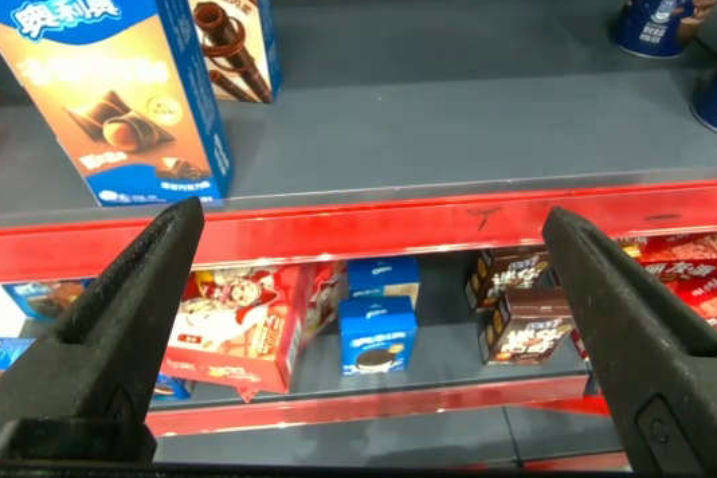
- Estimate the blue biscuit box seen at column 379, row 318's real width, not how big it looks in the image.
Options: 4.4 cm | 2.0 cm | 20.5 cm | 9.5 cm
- 9.5 cm
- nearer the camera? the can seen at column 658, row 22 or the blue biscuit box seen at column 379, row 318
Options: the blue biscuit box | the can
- the can
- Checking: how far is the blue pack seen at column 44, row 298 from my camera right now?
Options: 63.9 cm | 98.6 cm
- 63.9 cm
